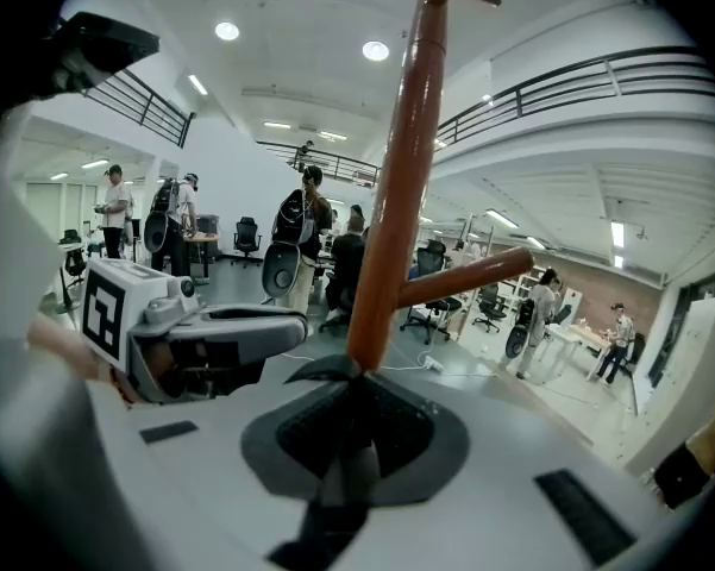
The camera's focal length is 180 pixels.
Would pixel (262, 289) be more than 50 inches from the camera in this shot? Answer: Yes
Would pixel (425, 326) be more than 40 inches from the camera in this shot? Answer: Yes
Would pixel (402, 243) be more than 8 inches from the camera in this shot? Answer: No
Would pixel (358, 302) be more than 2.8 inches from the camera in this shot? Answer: Yes
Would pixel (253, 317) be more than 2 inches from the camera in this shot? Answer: Yes
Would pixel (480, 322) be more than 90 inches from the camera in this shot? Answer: Yes
